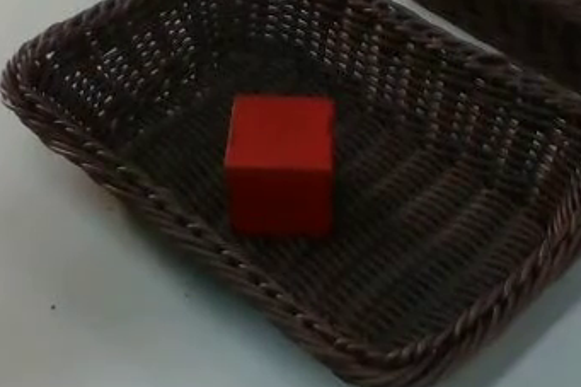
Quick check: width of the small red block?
Approximately 5.0 cm.
